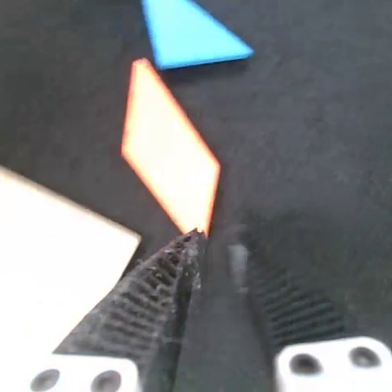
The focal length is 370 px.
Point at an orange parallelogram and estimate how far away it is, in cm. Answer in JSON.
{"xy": [169, 155], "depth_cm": 14.9}
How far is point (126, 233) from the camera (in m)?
0.151
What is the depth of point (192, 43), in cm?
14.1
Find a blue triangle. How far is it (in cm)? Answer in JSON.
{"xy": [188, 33], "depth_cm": 14.1}
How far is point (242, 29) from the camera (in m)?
0.151
